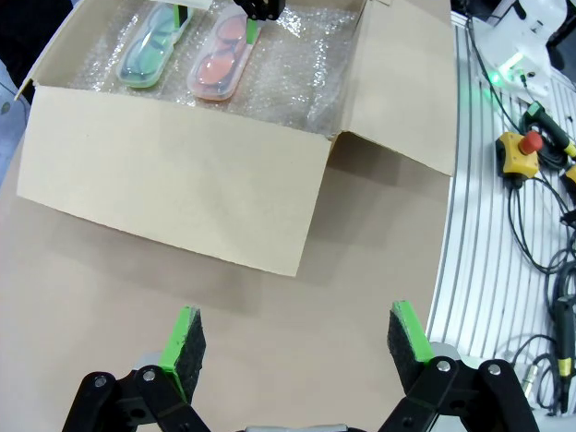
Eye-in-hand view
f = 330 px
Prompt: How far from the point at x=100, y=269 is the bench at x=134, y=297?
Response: 55 millimetres

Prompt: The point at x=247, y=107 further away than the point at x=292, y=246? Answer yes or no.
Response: Yes

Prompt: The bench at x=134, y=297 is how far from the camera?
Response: 335 millimetres

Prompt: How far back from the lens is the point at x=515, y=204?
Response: 570 millimetres

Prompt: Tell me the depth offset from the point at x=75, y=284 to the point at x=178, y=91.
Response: 62 millimetres

